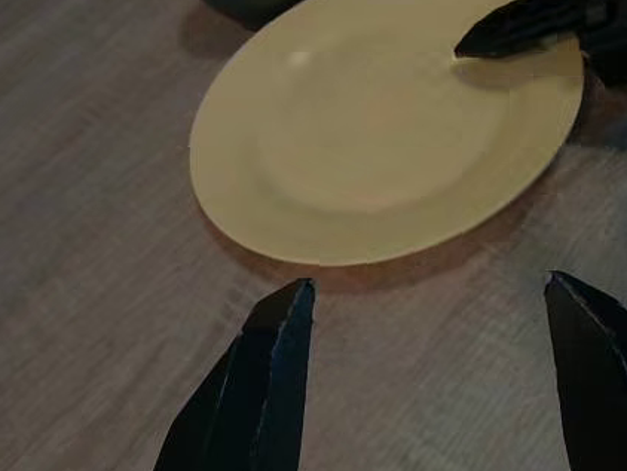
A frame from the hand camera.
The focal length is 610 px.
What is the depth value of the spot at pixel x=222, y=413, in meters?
The spot at pixel x=222, y=413 sits about 0.074 meters away.

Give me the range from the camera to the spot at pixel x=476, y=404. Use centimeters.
About 23.1 centimeters from the camera.

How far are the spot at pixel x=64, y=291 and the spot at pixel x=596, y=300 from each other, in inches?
Roughly 11.8 inches.

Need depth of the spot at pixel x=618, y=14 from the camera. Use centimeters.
The camera is 24.9 centimeters from the spot at pixel x=618, y=14.

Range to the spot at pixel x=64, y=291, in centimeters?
33.3 centimeters.

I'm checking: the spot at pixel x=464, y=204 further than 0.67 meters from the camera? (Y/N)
N

